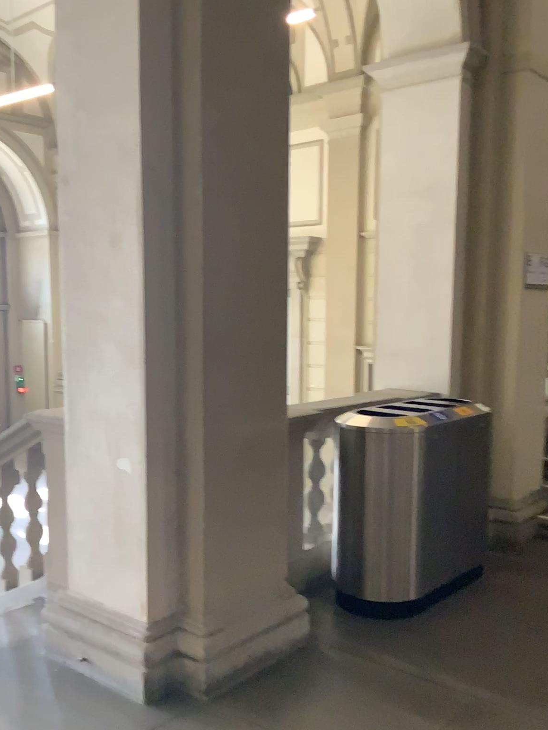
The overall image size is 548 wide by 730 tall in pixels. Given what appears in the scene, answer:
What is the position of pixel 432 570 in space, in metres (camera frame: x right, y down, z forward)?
(0.84, 1.08, 3.95)

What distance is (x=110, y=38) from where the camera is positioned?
2.98 m

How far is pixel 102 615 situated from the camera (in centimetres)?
321

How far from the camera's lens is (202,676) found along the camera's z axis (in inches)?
118

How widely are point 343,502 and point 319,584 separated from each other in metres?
0.55

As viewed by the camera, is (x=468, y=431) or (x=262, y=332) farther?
(x=468, y=431)

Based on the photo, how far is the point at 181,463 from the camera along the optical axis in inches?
122

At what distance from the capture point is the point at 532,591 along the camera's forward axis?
13.8 feet

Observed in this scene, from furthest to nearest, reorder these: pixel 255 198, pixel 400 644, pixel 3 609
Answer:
pixel 3 609 > pixel 400 644 > pixel 255 198

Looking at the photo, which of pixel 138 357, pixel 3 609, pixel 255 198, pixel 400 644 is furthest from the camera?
pixel 3 609

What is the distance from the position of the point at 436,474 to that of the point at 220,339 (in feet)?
4.78

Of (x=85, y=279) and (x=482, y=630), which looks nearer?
(x=85, y=279)

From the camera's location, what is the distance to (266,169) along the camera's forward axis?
10.6 feet

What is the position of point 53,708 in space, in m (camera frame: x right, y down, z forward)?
(-0.86, 1.34, 2.89)

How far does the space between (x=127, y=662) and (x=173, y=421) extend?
39.3 inches

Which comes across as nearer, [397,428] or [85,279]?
[85,279]

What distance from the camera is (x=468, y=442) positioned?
13.5 feet

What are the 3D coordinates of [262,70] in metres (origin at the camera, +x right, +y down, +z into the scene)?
(-0.05, -1.24, 3.20)

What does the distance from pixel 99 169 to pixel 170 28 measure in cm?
62

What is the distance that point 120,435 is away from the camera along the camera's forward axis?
307 centimetres

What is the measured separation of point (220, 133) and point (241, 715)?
2.29 m

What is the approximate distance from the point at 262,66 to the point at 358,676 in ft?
8.56

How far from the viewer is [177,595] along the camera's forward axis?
125 inches
